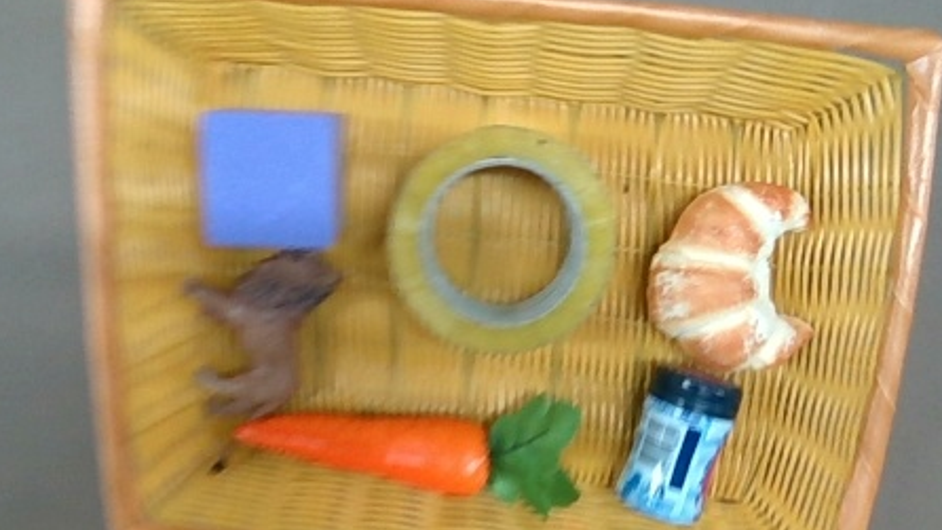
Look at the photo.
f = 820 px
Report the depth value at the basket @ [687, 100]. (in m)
approximately 0.414 m
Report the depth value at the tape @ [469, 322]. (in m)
approximately 0.413 m
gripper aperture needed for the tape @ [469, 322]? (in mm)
approximately 110 mm
